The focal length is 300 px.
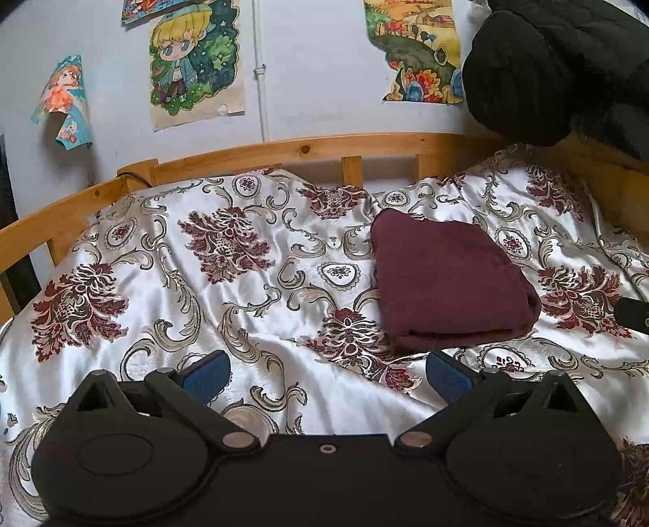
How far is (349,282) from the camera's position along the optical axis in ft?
1.442

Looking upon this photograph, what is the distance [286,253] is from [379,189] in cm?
35.0

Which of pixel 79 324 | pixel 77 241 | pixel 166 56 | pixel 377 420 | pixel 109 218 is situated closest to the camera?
pixel 377 420

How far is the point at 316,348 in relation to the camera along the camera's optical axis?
0.340 metres

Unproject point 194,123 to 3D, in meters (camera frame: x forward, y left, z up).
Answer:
(0.652, 0.347, 0.405)

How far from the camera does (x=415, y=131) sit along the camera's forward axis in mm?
709

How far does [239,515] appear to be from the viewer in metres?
0.038

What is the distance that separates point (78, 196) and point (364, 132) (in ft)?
2.184

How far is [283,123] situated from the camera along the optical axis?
2.251 feet

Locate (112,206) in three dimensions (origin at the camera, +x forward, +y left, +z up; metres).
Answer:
(0.495, 0.443, 0.150)

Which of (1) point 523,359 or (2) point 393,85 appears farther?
(2) point 393,85

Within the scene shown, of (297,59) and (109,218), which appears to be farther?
(297,59)

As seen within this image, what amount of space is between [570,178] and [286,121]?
2.352ft

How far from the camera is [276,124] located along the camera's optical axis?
27.01 inches

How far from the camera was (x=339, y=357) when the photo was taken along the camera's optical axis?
1.061 ft

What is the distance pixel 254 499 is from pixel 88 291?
0.393 meters

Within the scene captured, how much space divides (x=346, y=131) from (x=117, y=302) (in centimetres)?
64.2

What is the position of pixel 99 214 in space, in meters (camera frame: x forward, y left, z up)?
(0.475, 0.463, 0.132)

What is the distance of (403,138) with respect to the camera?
2.163ft

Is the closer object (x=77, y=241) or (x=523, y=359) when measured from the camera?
(x=523, y=359)

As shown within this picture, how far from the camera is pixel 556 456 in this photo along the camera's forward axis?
4.2 centimetres

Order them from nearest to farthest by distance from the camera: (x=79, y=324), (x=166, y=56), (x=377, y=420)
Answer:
(x=377, y=420), (x=79, y=324), (x=166, y=56)

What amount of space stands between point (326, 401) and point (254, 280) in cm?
26.0
